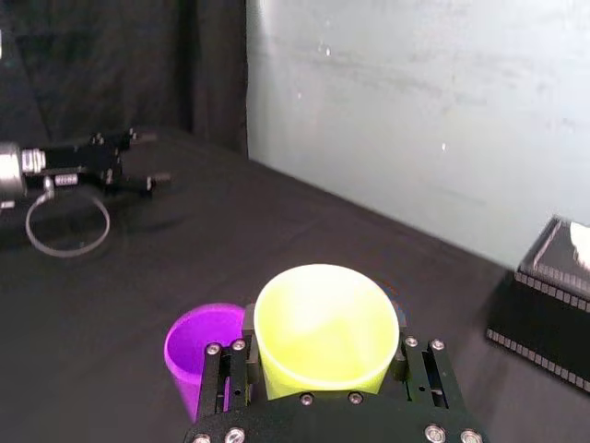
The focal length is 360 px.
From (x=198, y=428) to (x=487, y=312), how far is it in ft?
1.22

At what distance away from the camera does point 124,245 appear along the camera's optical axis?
47.0cm

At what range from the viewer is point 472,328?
14.79 inches

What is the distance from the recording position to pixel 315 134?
0.95m

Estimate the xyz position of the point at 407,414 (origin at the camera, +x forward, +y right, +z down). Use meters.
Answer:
(0.116, 0.035, 0.060)

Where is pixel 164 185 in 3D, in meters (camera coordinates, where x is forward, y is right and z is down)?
(0.440, -0.163, -0.051)

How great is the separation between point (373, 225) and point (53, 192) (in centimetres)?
40.7

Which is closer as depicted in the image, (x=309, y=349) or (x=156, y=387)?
(x=309, y=349)

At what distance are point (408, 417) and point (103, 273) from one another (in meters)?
0.40

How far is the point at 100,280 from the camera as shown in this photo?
0.41 metres

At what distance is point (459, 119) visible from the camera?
0.69 m

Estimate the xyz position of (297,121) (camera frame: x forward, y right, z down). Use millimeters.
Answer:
(978, -3, -285)

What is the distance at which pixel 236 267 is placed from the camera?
0.44 metres

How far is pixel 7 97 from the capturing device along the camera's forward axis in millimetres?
675

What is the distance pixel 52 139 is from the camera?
759 mm

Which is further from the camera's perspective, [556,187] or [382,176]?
[382,176]

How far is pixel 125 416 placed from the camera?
0.920 feet

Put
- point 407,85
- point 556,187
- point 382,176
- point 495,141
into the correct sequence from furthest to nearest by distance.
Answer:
point 382,176 > point 407,85 > point 495,141 > point 556,187

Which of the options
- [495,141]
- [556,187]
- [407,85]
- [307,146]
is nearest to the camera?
[556,187]

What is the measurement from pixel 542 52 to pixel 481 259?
359 mm

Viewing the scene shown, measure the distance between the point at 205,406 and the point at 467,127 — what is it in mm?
700

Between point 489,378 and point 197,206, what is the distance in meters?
0.44

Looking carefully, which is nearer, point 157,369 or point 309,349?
point 309,349
